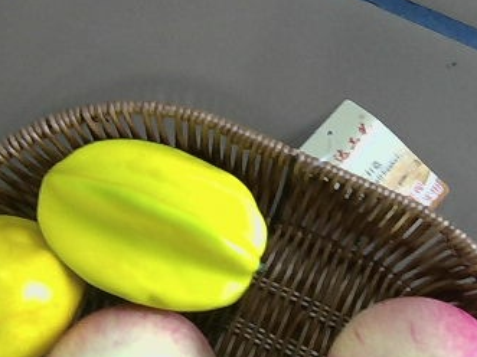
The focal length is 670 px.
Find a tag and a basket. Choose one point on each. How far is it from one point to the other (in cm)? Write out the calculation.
Tag: at (355, 141), depth ~ 34.3 cm
Basket: at (355, 243), depth ~ 33.3 cm
Difference in the image plane ~ 5.2 cm
Depth difference = 34.3 - 33.3 = 1.0 cm
Total distance = sqrt(difference in the image plane**2 + depth difference**2) = sqrt(5.2**2 + 1.0**2) = 5.3 cm
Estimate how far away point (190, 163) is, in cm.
30.1
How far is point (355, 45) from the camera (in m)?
0.353
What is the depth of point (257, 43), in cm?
35.6
